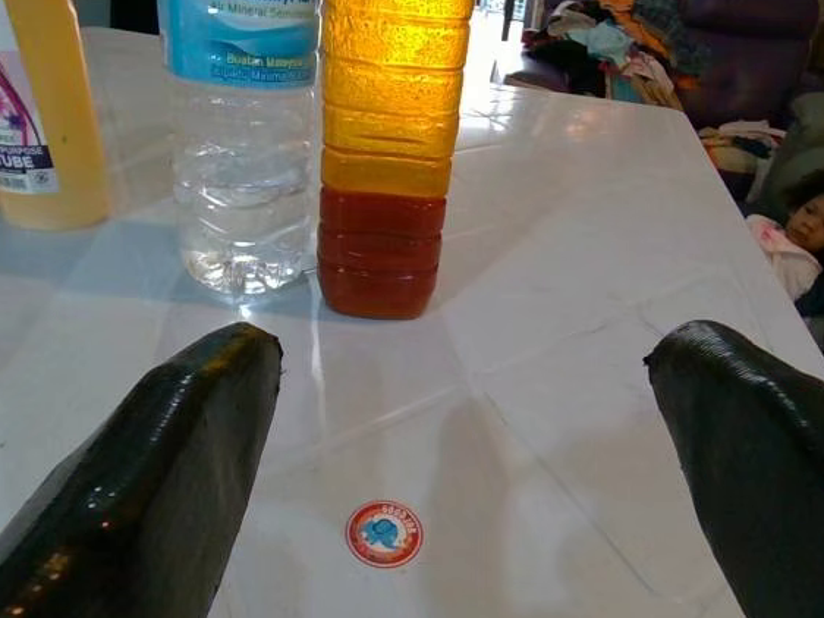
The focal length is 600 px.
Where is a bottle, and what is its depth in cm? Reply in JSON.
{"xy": [395, 41], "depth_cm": 20.9}
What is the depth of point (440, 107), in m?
0.224
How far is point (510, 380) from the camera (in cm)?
24.9
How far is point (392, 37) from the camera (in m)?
0.208
